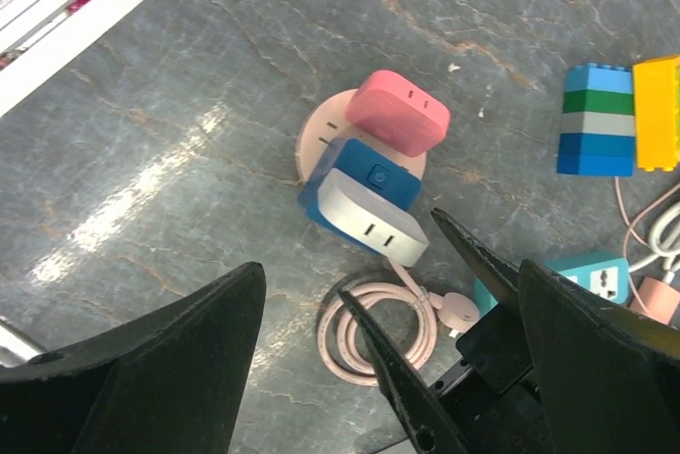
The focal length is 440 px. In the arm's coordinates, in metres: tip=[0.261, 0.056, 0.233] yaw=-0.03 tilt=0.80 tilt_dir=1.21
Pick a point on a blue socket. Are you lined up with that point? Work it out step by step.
Blue socket: at (373, 175)
Spot straight below the gripper: (339, 233)
Error right in the image: about 0.032 m
Error up in the image: about 0.027 m
Image right, in the arm's axes = (cos(yaw), sin(yaw)) = (cos(-0.03), sin(-0.03)) = (1.000, -0.030)
Image up, in the arm's axes = (-sin(yaw), cos(yaw)) = (0.030, 1.000)
Move = error right * image right + error up * image up = 0.032 * (1.000, -0.030) + 0.027 * (0.030, 1.000) = (0.033, 0.026) m
New position = tip + move = (0.261, 0.056) + (0.033, 0.026) = (0.294, 0.082) m
Distance to move = sqrt(0.033^2 + 0.026^2) = 0.042 m
Lined up (within 0.02 m)? 0.042 >= 0.02, so no
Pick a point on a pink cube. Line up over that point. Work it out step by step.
Pink cube: at (398, 110)
Spot straight below the gripper: (339, 233)
Error right in the image: about 0.054 m
Error up in the image: about 0.070 m
Image right, in the arm's axes = (cos(yaw), sin(yaw)) = (cos(-0.03), sin(-0.03)) = (1.000, -0.030)
Image up, in the arm's axes = (-sin(yaw), cos(yaw)) = (0.030, 1.000)
Move = error right * image right + error up * image up = 0.054 * (1.000, -0.030) + 0.070 * (0.030, 1.000) = (0.056, 0.068) m
New position = tip + move = (0.261, 0.056) + (0.056, 0.068) = (0.317, 0.124) m
Distance to move = sqrt(0.056^2 + 0.068^2) = 0.088 m
Lined up before the move (within 0.02 m)? 0.088 >= 0.02, so no
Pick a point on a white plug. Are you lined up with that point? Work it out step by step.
White plug: at (372, 211)
Spot straight below the gripper: (339, 233)
Error right in the image: about 0.017 m
Error up in the image: about 0.011 m
Image right, in the arm's axes = (cos(yaw), sin(yaw)) = (cos(-0.03), sin(-0.03)) = (1.000, -0.030)
Image up, in the arm's axes = (-sin(yaw), cos(yaw)) = (0.030, 1.000)
Move = error right * image right + error up * image up = 0.017 * (1.000, -0.030) + 0.011 * (0.030, 1.000) = (0.017, 0.010) m
New position = tip + move = (0.261, 0.056) + (0.017, 0.010) = (0.278, 0.066) m
Distance to move = sqrt(0.017^2 + 0.010^2) = 0.01972 m
Lined up (within 0.02 m)? 0.01972 < 0.02, so yes
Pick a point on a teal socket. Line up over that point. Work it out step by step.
Teal socket: at (605, 274)
Spot straight below the gripper: (339, 233)
Error right in the image: about 0.285 m
Error up in the image: about -0.078 m
Image right, in the arm's axes = (cos(yaw), sin(yaw)) = (cos(-0.03), sin(-0.03)) = (1.000, -0.030)
Image up, in the arm's axes = (-sin(yaw), cos(yaw)) = (0.030, 1.000)
Move = error right * image right + error up * image up = 0.285 * (1.000, -0.030) + (-0.078) * (0.030, 1.000) = (0.283, -0.087) m
New position = tip + move = (0.261, 0.056) + (0.283, -0.087) = (0.544, -0.031) m
Distance to move = sqrt(0.283^2 + (-0.087)^2) = 0.296 m
Lined up before the move (within 0.02 m)? 0.296 >= 0.02, so no
